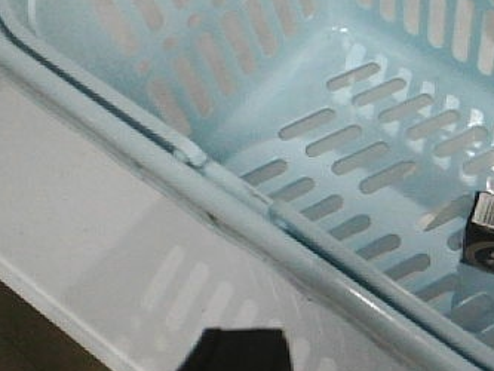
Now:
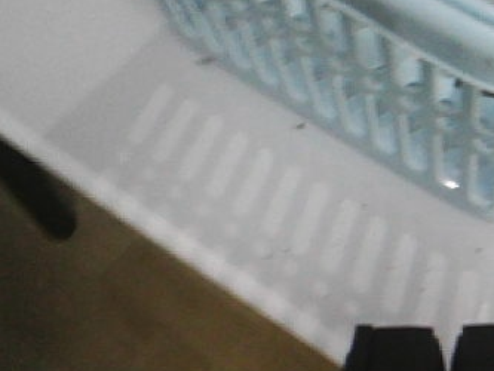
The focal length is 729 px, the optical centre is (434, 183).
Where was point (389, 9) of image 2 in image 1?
[386, 339]
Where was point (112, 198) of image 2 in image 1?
[123, 369]
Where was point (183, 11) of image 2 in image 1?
hidden
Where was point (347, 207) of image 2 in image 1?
out of view
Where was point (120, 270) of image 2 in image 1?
hidden
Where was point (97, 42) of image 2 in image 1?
[115, 195]
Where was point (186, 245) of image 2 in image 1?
out of view
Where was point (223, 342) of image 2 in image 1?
out of view
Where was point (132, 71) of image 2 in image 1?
[148, 229]
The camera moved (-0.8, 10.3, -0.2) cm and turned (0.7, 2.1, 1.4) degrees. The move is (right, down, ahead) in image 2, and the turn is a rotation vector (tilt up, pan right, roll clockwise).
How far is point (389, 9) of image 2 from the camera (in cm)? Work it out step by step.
Match in image 1: (386, 339)
Lens distortion: small
Without the rotation = (386, 339) rotated by (-0.7, -2.1, -1.4) degrees = (363, 350)
Parallax in y = 350 - 9 = 341 px
Pixels from centre = 350 - 183 = 167 px
Depth = (focal length * move down - pixels from centre * move ahead) / parallax = (729 * 10.3 - 167 * (-0.2)) / 341 = (7508.7 - (-33.4)) / 341 = 7542.1 / 341 = 22.1 cm
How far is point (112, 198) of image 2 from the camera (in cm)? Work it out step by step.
Match in image 1: (123, 369)
Lens distortion: small
Without the rotation = (123, 369) rotated by (-0.7, -2.1, -1.4) degrees = (95, 390)
Parallax in y = 390 - 198 = 192 px
Pixels from centre = 390 - 183 = 207 px
Depth = (focal length * move down - pixels from centre * move ahead) / parallax = (729 * 10.3 - 207 * (-0.2)) / 192 = (7508.7 - (-41.4)) / 192 = 7550.1 / 192 = 39.3 cm
